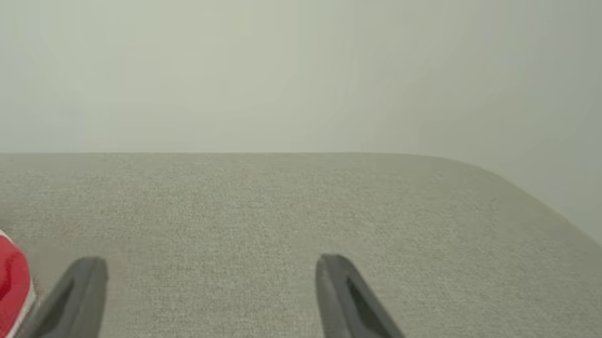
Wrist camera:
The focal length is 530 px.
Estimate how far the surface at <487, 0> lies from the surface at <424, 26> in the physical scene. I need it in millimetres. Answer in a sentence. -> It's about 75 mm.
Give me the range from the camera to the surface at <266, 179>. I need it in millimetres. Tell me briefly. -> About 462 mm from the camera.
Depth reading at the surface at <214, 77>? I need it in millimetres. Answer in a sentence. -> I'd say 631 mm.
Need to know if the surface at <487, 0> is further from the camera than the surface at <476, 293>. Return a boolean. -> true
The surface at <424, 26> vs the surface at <328, 159>: is the first one farther from the camera? Return a boolean. -> true
From where this photo was taken, how far away is the surface at <80, 79>? I need it in millimetres. Answer in a sentence. -> It's about 601 mm away.
Please estimate how far the surface at <266, 179> lies from the surface at <328, 159>. I need it in millimetres. Tell me briefly. -> Roughly 86 mm.
If you measured straight from the surface at <214, 77> to the surface at <80, 79> with a ruler, what would you get? I need it in millimetres. Tell me briefly. -> roughly 152 mm
